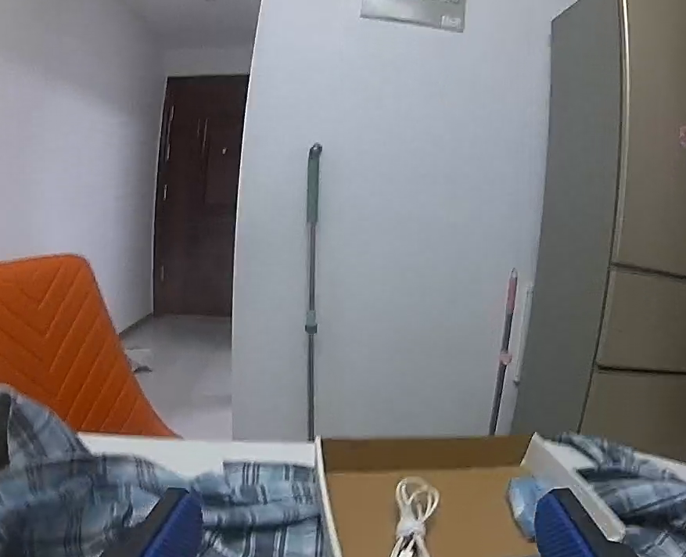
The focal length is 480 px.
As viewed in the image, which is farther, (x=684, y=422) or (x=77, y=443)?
(x=684, y=422)

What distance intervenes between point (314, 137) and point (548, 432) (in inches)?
44.15

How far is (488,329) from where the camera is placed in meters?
1.515

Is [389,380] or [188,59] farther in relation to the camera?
[188,59]

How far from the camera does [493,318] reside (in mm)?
1511

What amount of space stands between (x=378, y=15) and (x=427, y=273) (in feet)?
2.823

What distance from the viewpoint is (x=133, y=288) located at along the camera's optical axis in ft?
12.049

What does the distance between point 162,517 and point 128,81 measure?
378.9cm

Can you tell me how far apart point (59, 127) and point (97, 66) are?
0.603 m

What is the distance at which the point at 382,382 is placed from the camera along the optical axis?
60.07 inches

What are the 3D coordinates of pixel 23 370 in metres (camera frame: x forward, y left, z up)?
(0.729, 0.590, -0.140)

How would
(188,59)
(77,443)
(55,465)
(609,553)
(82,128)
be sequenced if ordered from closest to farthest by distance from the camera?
(609,553)
(55,465)
(77,443)
(82,128)
(188,59)

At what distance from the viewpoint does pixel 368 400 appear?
1.530m

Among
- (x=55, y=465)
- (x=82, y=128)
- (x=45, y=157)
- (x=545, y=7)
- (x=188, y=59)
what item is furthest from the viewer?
(x=188, y=59)

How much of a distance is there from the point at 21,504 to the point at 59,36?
278.2 cm

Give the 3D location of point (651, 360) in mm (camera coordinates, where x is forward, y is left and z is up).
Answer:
(1015, -774, -177)

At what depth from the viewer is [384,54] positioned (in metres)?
1.401

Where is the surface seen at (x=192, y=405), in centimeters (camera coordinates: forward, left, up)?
(237.2, 79.5, -64.3)

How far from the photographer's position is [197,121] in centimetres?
391.6

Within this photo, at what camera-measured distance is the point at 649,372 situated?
1018mm

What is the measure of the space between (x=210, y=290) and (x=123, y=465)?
12.706 ft

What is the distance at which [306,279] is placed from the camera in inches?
58.24

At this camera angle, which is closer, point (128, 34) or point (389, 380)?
point (389, 380)
